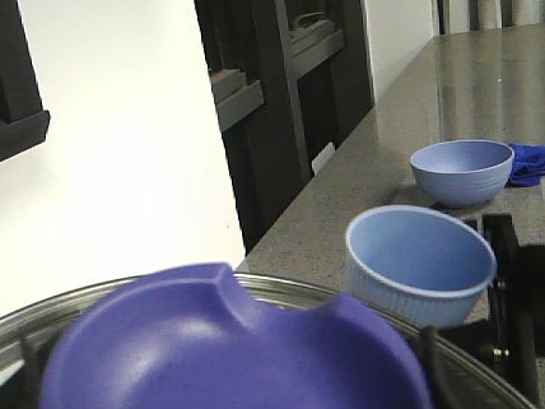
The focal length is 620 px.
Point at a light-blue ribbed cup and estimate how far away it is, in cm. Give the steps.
Pixel: (419, 264)
Opposite edges: (347, 232), (482, 291)
Size in pixels = sqrt((482 - 347)^2 + (291 - 232)^2) = 147 px
True size: about 9.0 cm
Depth = focal length * true size / size in pixels = 620 * 9.0 / 147 = 38.0 cm
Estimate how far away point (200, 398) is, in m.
0.090
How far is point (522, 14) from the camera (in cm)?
209.6
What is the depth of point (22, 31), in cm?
42.7
